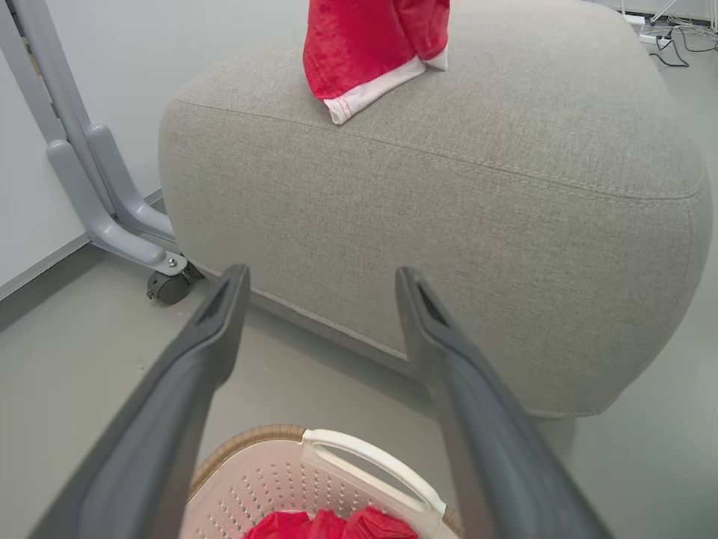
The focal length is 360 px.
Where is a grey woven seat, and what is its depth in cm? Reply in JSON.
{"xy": [431, 209], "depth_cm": 29.8}
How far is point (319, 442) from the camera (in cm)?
30.9
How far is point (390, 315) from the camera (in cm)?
37.6
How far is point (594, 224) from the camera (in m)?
0.256
